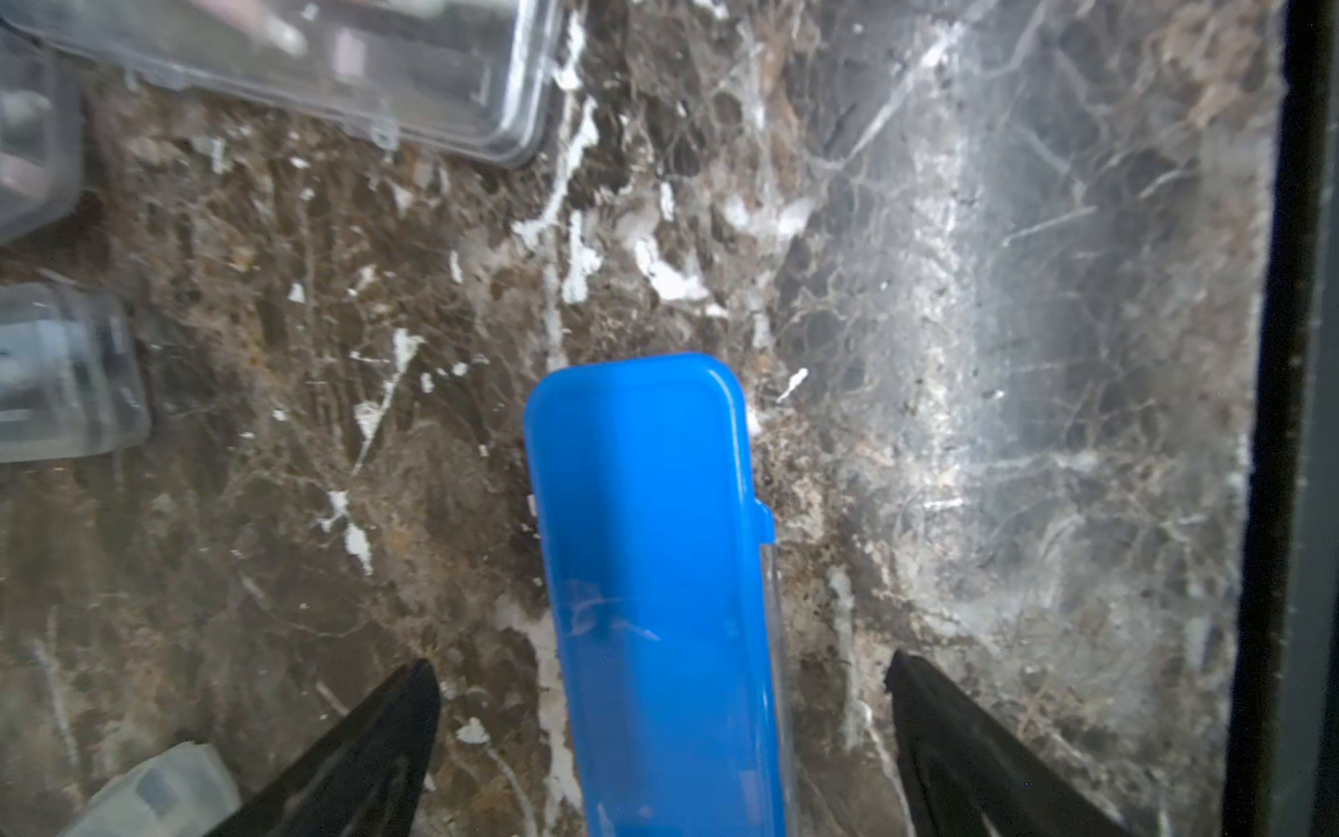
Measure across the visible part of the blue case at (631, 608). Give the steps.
Actual size ≈ 4.9 cm
Endpoints: (554, 621), (771, 587)
Size in pixels = √((771 − 554)² + (621 − 587)²) = 220 px
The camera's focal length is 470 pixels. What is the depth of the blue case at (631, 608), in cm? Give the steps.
Distance from the camera = focal length × actual size ÷ size in pixels = 470 × 4.9 ÷ 220 = 10.5 cm
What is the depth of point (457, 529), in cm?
13.1
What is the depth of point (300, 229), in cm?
12.5
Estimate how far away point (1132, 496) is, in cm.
10.1
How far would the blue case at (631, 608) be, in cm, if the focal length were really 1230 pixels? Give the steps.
Distance from the camera = focal length × actual size ÷ size in pixels = 1230 × 4.9 ÷ 220 = 27.4 cm
